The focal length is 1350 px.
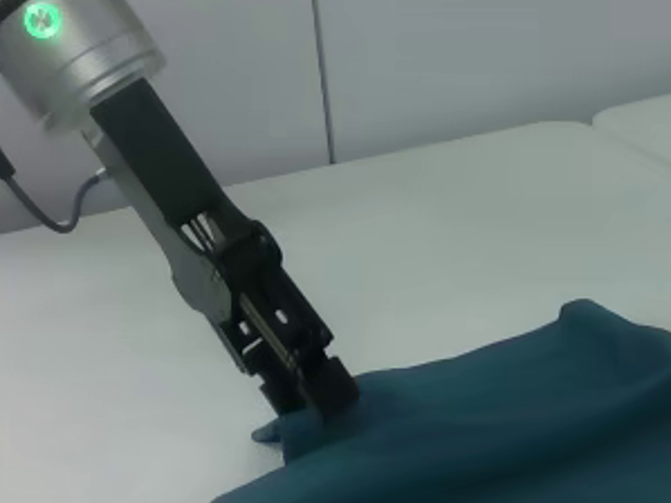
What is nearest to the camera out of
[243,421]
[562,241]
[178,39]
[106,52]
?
[106,52]

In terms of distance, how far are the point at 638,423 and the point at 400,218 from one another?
0.916 ft

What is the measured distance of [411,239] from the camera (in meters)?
0.781

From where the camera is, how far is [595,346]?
0.631 meters

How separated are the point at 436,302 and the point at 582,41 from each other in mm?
336

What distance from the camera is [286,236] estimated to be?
805mm

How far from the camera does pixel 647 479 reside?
52.5cm

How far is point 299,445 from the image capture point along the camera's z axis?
0.577 metres

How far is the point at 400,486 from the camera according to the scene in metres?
0.526

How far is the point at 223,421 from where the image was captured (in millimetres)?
611

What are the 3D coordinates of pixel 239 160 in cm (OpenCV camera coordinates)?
(-6.5, -6.1, 91.4)

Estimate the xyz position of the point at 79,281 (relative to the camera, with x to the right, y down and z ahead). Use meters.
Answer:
(-0.143, 0.017, 0.772)

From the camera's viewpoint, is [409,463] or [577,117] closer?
[409,463]

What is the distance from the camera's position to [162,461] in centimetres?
58.6

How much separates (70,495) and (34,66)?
0.594ft

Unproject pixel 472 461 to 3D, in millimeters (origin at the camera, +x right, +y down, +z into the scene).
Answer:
(54, 83, 535)

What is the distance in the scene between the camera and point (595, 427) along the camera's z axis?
553 mm

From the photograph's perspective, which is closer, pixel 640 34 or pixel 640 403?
pixel 640 403

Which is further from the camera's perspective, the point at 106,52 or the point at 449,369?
the point at 449,369

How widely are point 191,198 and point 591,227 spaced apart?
32.1 cm

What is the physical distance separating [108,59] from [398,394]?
20.5cm

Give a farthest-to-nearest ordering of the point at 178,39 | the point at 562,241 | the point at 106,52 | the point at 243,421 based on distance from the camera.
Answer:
the point at 178,39 → the point at 562,241 → the point at 243,421 → the point at 106,52

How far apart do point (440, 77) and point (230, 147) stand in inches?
6.05
